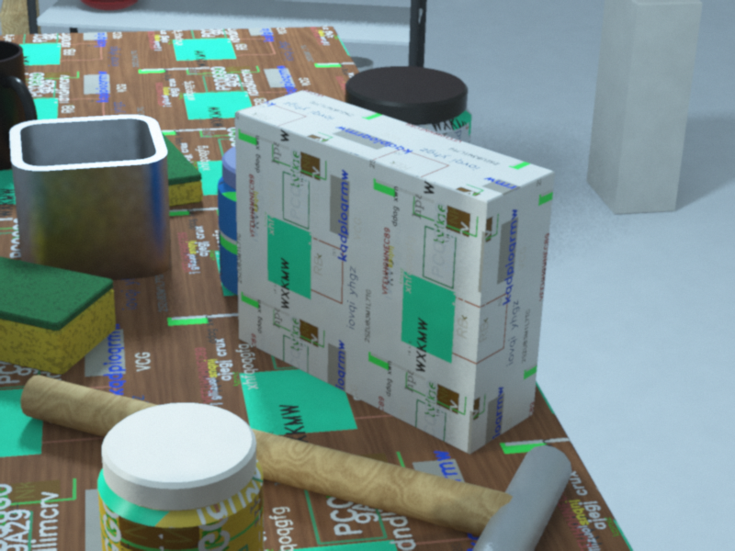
Between the mug near (13, 97) and the bin near (93, 198), the object deeper in the scene is the mug.
Of the hammer near (353, 474) and point (288, 50), the one farther from the camera is point (288, 50).
The estimated depth of the box near (392, 263) from the camera is 0.79 metres.
The camera sees point (559, 393) at a depth of 2.45 metres.
Point (508, 269) has a depth from the camera of 0.76 metres.
